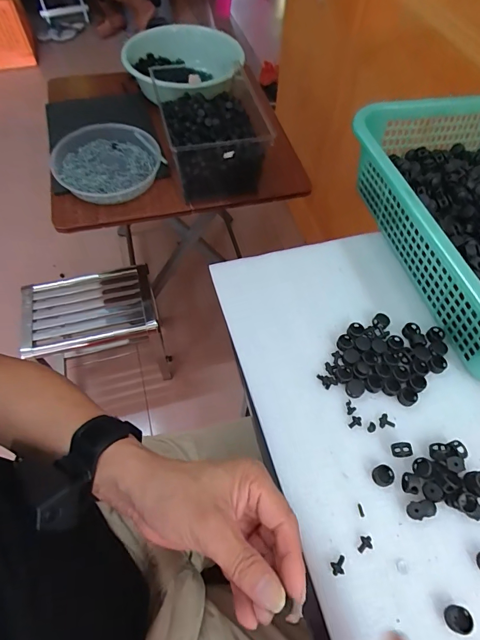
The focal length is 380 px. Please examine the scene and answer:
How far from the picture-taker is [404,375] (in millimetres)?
388

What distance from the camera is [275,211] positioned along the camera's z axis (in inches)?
67.76

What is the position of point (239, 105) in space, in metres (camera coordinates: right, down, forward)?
(-0.002, -0.488, 0.871)

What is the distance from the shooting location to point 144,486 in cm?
26.9

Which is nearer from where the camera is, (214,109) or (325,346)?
(325,346)

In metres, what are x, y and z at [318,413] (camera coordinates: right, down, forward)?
(0.076, 0.091, 0.371)

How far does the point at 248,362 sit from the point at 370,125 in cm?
34.5

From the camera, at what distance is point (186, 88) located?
953mm

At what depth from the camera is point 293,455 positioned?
349mm

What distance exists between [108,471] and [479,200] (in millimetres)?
492

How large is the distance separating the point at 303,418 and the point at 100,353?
3.084ft

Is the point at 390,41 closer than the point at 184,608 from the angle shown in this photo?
No

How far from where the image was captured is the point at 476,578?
0.305 m

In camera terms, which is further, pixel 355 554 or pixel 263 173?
pixel 263 173

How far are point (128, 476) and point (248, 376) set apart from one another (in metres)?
0.157

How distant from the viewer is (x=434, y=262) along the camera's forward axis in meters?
0.401

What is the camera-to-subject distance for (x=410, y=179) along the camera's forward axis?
483 mm

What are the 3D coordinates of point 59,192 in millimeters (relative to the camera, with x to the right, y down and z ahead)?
(-399, -282, 845)

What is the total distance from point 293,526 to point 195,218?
87.6cm

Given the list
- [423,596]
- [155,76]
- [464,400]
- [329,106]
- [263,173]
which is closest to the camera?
[423,596]

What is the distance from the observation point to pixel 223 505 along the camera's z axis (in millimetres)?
258

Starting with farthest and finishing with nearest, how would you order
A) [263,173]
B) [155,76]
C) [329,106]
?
[329,106], [155,76], [263,173]

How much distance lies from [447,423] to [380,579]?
0.498ft
